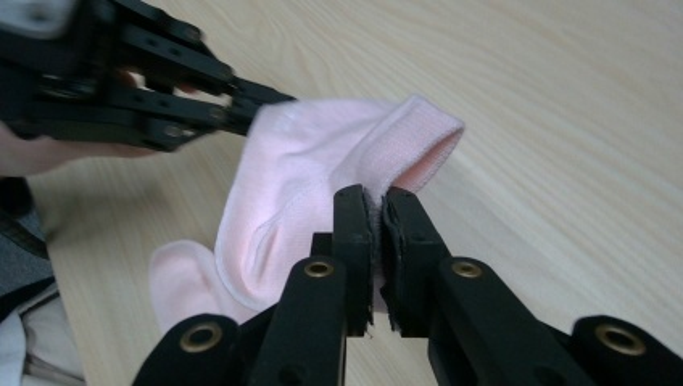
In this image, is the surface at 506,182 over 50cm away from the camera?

No.

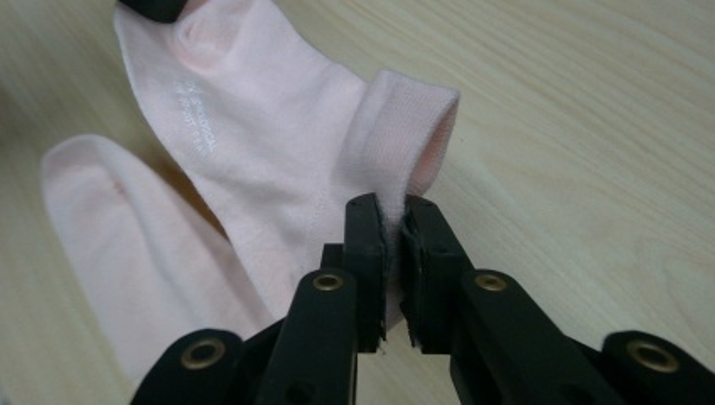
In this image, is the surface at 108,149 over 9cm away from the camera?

Yes.

